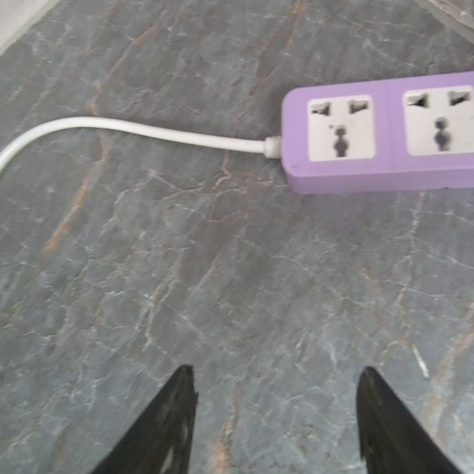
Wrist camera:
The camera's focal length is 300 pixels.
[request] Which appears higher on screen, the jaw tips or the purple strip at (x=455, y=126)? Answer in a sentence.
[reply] In the 2D image, the purple strip at (x=455, y=126) appears higher than the jaw tips.
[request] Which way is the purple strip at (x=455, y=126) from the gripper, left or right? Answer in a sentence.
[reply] In this image, the purple strip at (x=455, y=126) sits on the gripper's right.
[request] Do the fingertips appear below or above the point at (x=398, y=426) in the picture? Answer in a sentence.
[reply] In the picture, the fingertips are above the point at (x=398, y=426).
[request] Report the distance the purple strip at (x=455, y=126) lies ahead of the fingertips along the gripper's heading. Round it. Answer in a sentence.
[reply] The along-axis distance from the fingertips to the purple strip at (x=455, y=126) works out to 9 centimeters.
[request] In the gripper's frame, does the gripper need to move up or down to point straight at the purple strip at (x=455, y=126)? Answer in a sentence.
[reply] In the tool frame, the vertical direction toward the purple strip at (x=455, y=126) is up.
